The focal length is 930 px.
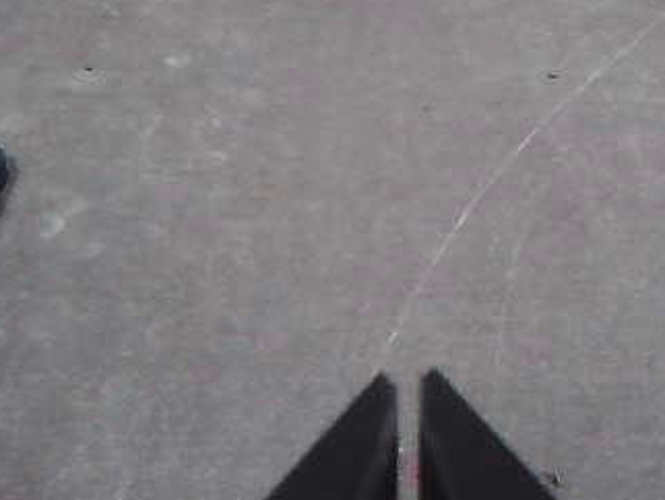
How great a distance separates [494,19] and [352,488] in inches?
17.99

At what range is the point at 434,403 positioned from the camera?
0.112m

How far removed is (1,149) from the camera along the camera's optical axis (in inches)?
14.71

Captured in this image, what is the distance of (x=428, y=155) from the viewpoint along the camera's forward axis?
0.395m

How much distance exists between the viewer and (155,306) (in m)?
0.315

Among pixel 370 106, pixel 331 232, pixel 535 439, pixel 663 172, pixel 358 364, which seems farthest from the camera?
pixel 370 106

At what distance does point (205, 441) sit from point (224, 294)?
0.063m

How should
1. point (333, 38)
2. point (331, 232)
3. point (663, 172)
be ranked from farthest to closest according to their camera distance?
point (333, 38), point (663, 172), point (331, 232)

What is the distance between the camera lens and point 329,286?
326 millimetres

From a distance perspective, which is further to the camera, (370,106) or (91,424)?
(370,106)

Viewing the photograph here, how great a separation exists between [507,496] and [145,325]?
0.232m

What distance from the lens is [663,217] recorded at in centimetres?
36.3

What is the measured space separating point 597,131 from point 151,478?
25.7 centimetres

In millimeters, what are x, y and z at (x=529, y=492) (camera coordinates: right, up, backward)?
(19, -23, -90)

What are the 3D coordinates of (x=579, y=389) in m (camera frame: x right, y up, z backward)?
(0.077, -0.043, -0.289)

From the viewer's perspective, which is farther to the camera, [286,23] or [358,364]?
[286,23]

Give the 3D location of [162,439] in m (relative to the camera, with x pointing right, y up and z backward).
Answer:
(-0.048, -0.053, -0.272)

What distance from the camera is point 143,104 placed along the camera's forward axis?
42.1 centimetres

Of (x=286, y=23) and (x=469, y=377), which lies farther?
(x=286, y=23)

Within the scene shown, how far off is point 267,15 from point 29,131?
0.519 ft

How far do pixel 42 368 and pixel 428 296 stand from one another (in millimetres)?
125

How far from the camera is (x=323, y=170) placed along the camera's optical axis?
384 mm

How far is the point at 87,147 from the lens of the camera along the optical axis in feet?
1.283
